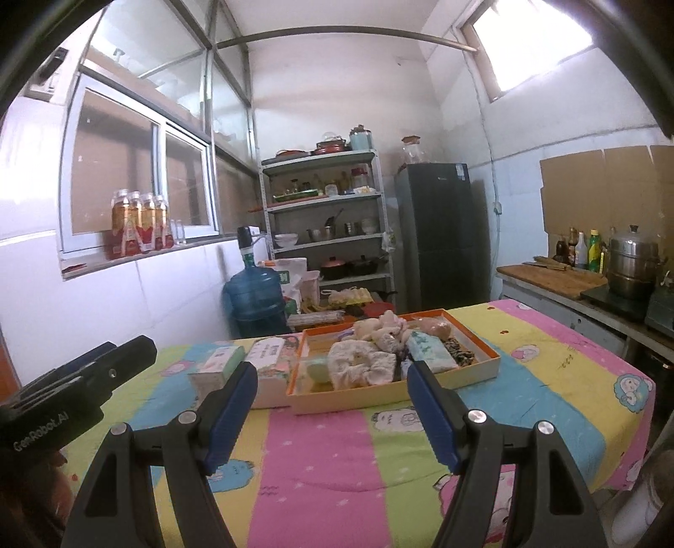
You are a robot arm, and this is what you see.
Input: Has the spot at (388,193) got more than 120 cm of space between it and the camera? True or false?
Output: true
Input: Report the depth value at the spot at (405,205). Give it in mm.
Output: 2120 mm
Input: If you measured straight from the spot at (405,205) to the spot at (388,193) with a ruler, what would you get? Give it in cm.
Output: 32.5 cm
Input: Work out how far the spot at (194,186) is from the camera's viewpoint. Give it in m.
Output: 1.127 m
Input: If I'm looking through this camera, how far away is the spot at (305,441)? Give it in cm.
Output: 27.0 cm
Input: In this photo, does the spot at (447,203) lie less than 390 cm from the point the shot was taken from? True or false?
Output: true
